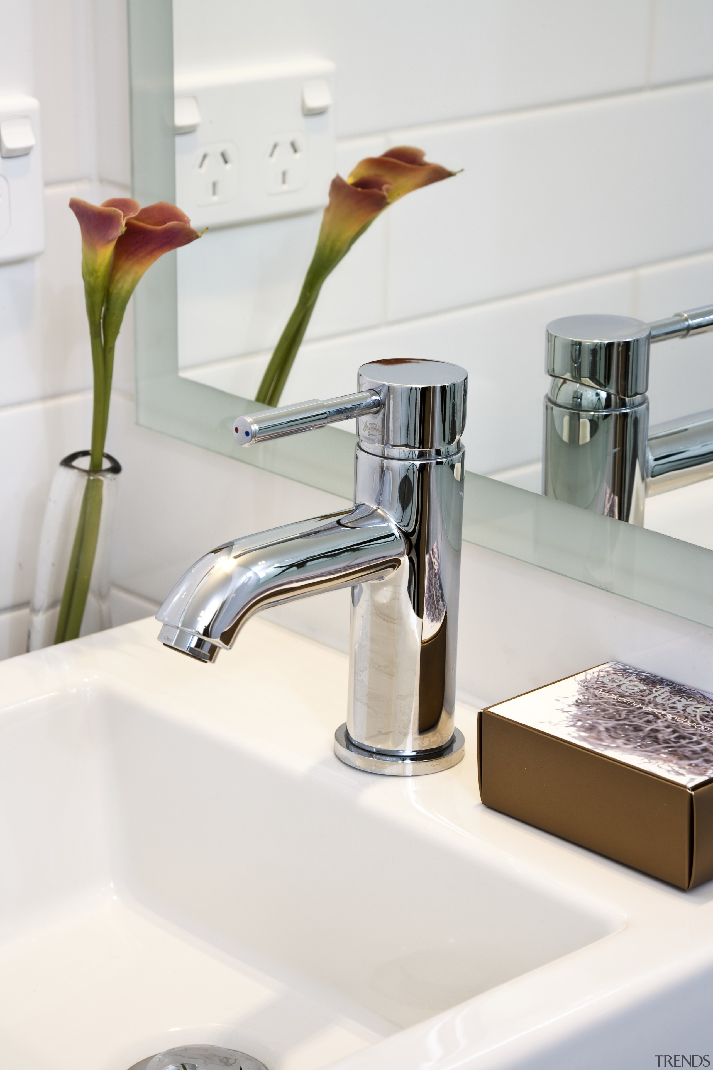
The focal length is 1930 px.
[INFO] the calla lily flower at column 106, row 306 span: 20.0 cm.
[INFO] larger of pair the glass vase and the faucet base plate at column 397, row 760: The glass vase.
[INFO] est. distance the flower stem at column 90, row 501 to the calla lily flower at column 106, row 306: 9.6 cm.
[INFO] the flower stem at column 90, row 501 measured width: 0.8 cm.
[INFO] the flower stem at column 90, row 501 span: 15.2 cm.
